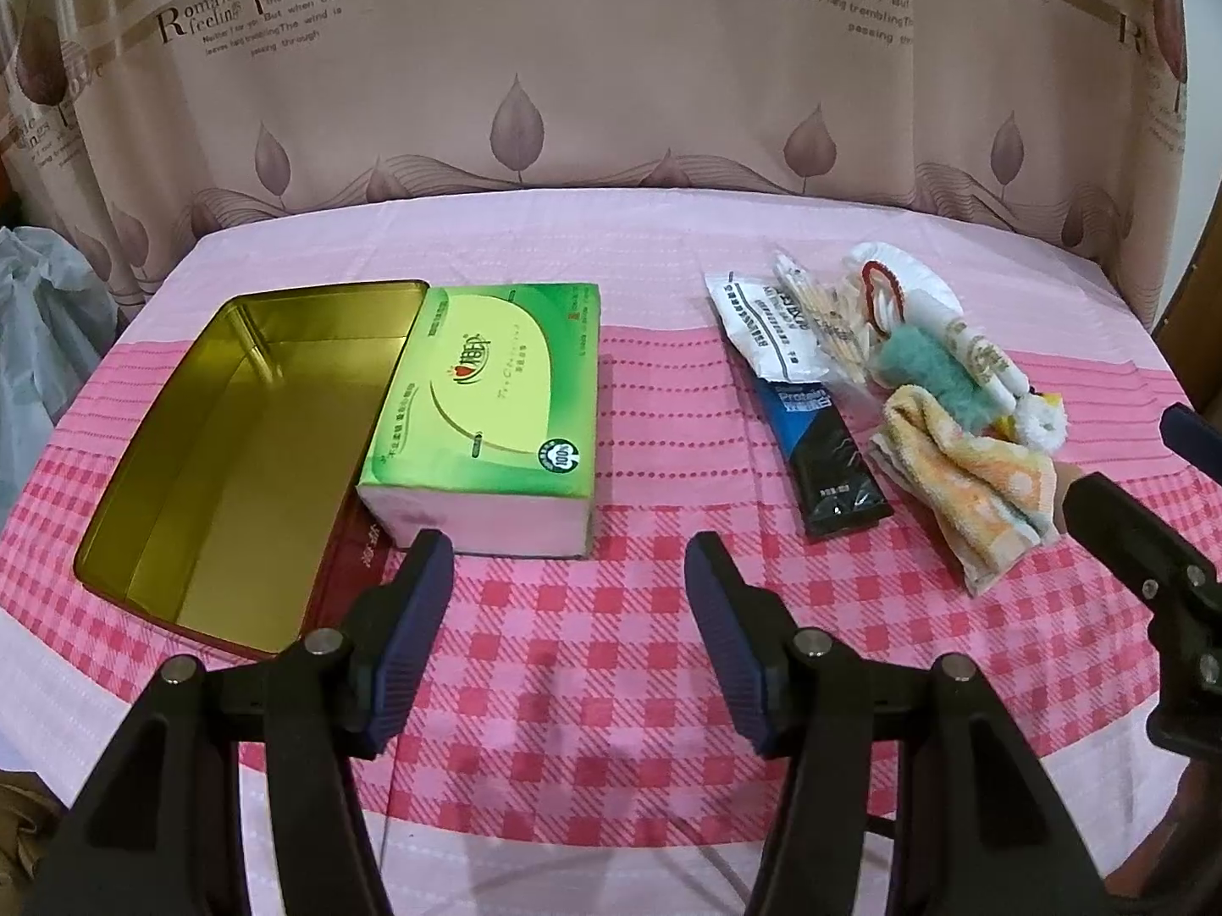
How wide should I open the fingers to get around the green tissue pack at 483,436? Measure in centimeters. Roughly is fine.
=> 9
closest to cam between the white packet at 761,322 and the green tissue pack at 483,436?
=> green tissue pack
From this vantage point, how far off is the towel at 987,489? Measure in centimeters. Roughly is fine.
=> 20
